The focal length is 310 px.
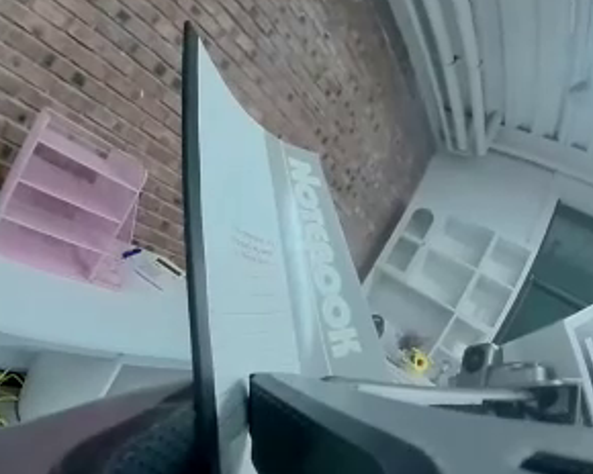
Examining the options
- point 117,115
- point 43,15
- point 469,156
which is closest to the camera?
point 43,15

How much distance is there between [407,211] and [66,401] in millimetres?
2553

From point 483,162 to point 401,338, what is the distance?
1.65 m

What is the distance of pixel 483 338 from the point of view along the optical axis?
199.9 cm

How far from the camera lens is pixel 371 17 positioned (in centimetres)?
147.7

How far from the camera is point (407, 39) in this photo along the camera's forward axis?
5.926 ft

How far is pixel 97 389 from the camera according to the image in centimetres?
54.6

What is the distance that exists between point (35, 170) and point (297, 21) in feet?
3.82

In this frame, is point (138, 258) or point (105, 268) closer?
point (105, 268)

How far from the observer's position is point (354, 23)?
4.605 ft

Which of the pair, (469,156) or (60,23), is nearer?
(60,23)

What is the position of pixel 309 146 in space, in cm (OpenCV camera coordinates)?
(7.5, -45.7, 153.1)

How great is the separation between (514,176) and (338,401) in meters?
2.97

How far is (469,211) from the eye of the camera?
8.107ft

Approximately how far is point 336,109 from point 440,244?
1458 mm

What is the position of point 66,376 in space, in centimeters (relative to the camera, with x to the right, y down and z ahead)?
(-58.2, 38.1, 62.5)

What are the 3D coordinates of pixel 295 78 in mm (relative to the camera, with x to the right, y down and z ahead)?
(14, -695, 1274)

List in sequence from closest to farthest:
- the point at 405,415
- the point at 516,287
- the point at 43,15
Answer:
the point at 405,415 < the point at 43,15 < the point at 516,287

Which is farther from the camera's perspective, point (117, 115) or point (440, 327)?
point (440, 327)

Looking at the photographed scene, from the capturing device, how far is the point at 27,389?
2.404ft

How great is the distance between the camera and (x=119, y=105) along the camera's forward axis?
80.2 centimetres

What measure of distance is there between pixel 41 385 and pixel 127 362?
1.598ft

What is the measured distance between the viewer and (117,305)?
598 mm
